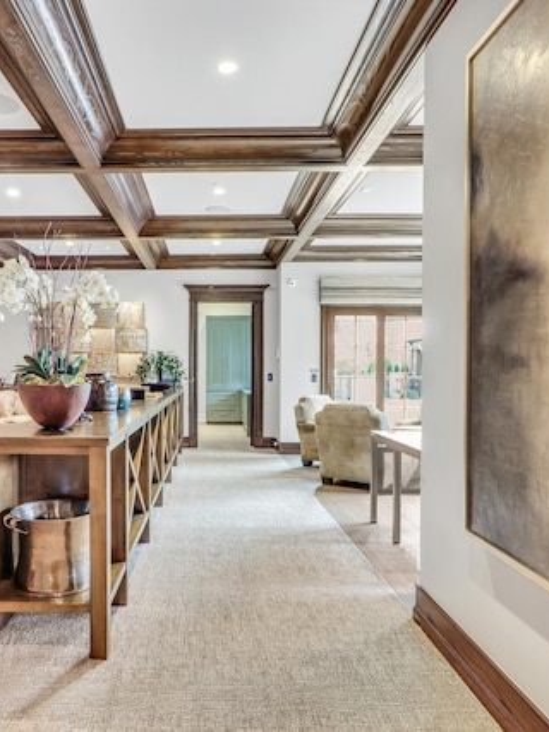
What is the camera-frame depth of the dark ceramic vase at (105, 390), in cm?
325.0
